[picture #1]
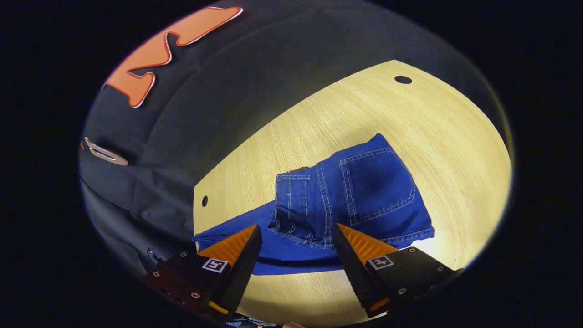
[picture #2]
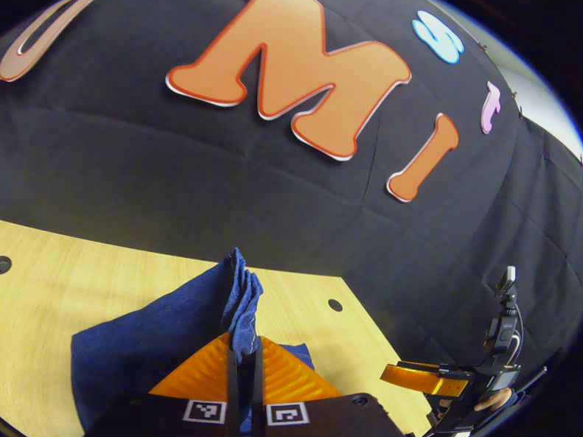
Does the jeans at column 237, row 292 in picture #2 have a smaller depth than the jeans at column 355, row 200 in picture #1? yes
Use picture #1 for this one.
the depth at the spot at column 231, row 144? about 47.3 cm
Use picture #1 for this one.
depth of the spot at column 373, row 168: about 21.1 cm
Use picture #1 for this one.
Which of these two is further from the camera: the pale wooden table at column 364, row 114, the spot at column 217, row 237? the spot at column 217, row 237
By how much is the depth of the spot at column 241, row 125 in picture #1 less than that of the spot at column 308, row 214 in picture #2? 9.9 cm
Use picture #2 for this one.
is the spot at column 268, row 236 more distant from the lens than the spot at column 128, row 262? yes
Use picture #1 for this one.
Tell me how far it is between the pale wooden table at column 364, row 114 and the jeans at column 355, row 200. about 22.5 cm
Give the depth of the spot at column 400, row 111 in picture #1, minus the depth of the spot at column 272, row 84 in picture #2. -6.6 cm
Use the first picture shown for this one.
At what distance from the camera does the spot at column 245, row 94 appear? about 32.1 cm
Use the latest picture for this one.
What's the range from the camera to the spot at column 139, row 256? about 41.3 cm
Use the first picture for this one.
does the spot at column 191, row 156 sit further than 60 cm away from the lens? no
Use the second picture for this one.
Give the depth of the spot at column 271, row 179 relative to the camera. about 42.4 cm
